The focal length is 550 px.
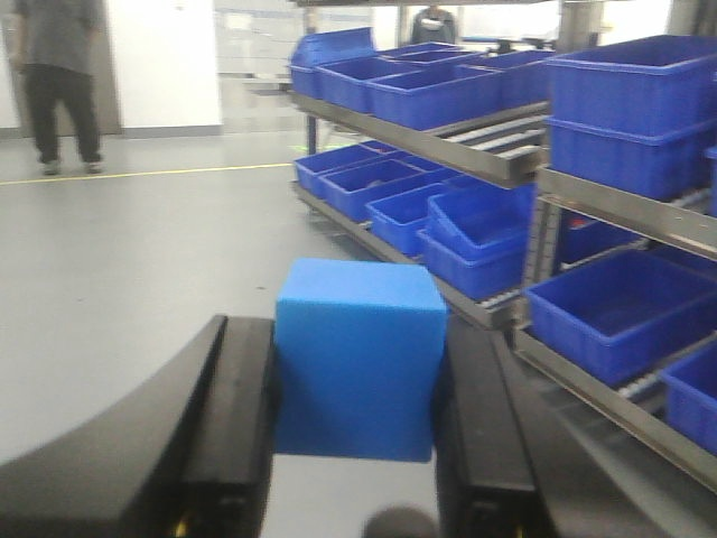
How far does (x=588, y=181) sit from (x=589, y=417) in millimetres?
735

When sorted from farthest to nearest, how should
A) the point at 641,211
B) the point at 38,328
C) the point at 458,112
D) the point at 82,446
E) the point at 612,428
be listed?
the point at 38,328 → the point at 458,112 → the point at 612,428 → the point at 641,211 → the point at 82,446

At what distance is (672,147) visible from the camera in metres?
1.12

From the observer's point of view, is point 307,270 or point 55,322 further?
point 55,322

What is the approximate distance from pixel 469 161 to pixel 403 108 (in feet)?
1.07

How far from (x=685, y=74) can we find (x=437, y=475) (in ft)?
3.92

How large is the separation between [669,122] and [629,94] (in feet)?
0.31

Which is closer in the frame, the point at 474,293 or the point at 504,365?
the point at 504,365

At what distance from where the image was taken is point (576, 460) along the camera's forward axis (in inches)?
3.12

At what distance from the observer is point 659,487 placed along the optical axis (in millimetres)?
1362

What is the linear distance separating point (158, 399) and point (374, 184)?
289.7 centimetres

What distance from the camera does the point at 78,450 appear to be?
0.235 ft

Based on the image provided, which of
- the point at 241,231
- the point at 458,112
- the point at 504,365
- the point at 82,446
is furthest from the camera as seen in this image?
the point at 241,231

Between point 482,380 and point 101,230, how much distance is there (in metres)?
3.71

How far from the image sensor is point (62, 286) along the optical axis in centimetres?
275.2

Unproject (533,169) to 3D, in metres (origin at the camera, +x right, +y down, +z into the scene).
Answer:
(0.510, -0.198, 1.512)

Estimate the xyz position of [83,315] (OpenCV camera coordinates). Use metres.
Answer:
(-1.168, 0.325, 2.491)

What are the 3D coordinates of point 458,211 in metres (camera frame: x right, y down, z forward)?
(0.431, -0.120, 2.114)

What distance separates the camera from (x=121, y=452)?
2.83 inches

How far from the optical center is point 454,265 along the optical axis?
6.309ft

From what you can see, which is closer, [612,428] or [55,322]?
[612,428]

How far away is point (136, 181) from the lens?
453.3cm

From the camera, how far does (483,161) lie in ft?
5.33
